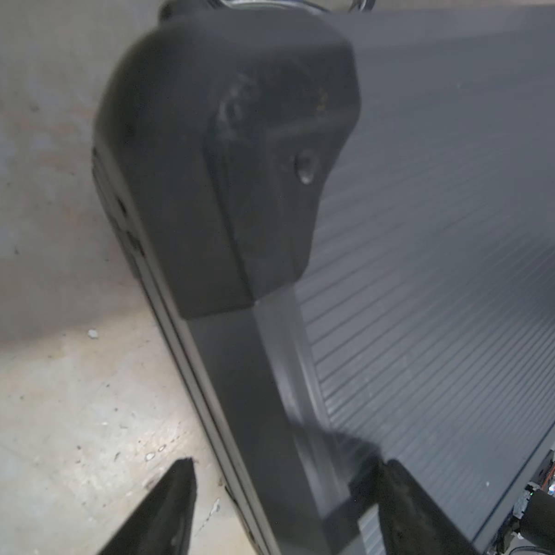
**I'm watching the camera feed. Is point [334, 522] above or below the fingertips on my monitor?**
Below.

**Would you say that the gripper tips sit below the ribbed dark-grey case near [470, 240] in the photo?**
Yes.

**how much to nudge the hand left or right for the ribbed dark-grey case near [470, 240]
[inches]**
Right 2.7 in.

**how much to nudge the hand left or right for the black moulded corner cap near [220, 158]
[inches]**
Left 0.3 in.

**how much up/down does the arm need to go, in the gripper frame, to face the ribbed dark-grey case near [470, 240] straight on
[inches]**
Up 2.1 in.

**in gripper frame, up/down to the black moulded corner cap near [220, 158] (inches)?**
Up 3.2 in.

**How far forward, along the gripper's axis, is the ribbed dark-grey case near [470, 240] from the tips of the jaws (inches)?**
Approx. 1.5 in.

